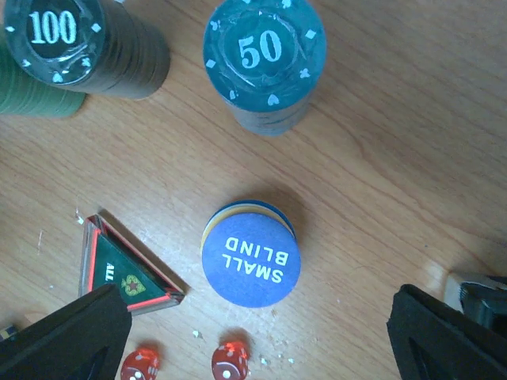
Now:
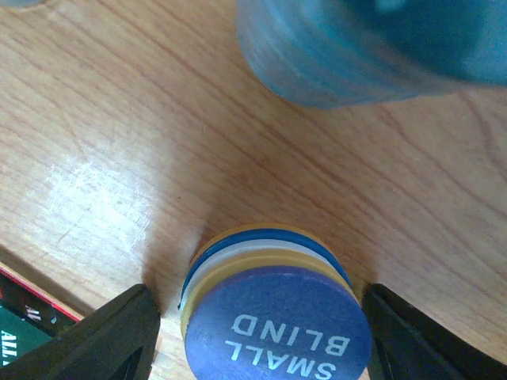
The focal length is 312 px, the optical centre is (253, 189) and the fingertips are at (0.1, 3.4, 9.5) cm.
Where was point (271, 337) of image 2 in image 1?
[245, 252]
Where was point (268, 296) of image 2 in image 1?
[243, 226]
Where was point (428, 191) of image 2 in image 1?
[336, 178]
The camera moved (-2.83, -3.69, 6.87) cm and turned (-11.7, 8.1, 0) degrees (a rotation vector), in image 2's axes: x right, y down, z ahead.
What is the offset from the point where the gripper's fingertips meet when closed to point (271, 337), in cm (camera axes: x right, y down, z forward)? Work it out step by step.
Same point in image 1: (245, 252)
Lens distortion: small
Without the rotation = (245, 252) rotated by (11.7, -8.1, 0) degrees = (201, 188)
Shift in y = 188 - 337 = -149 px
Pixels from centre = 188 - 189 = -1 px
Depth = (focal length × move down - pixels from centre × move ahead) / shift = (312 × (-3.69) - (-1) × 6.87) / (-149) = (-1151.28 - (-6.87)) / (-149) = -1144.41 / (-149) = 7.7 cm
Right of the camera = (x - centre x) × depth / focal length = (271 - 253) × 7.7 / 312 = 0.4 cm
Down from the camera = (y - centre y) × depth / focal length = (337 - 189) × 7.7 / 312 = 3.7 cm
Offset = (right, down, depth) - fingertips = (0.4, 3.7, 7.7) - (0.1, 3.4, 9.5) = (0.3, 0.3, -1.8) cm
Is that point where the fingertips would close? yes
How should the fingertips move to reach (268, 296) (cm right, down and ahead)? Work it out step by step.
Same point in image 1: (243, 226)
Lens distortion: small
Without the rotation = (243, 226) rotated by (11.7, -8.1, 0) degrees = (198, 162)
Shift in y = 162 - 296 = -134 px
Pixels from centre = 162 - 189 = -27 px
Depth = (focal length × move down - pixels from centre × move ahead) / shift = (312 × (-3.69) - (-27) × 6.87) / (-134) = (-1151.28 - (-185.49)) / (-134) = -965.79 / (-134) = 7.2 cm
Right of the camera = (x - centre x) × depth / focal length = (268 - 253) × 7.2 / 312 = 0.3 cm
Down from the camera = (y - centre y) × depth / focal length = (296 - 189) × 7.2 / 312 = 2.5 cm
Offset = (right, down, depth) - fingertips = (0.3, 2.5, 7.2) - (0.1, 3.4, 9.5) = (0.2, -0.9, -2.3) cm
Is that point where the fingertips would close? no
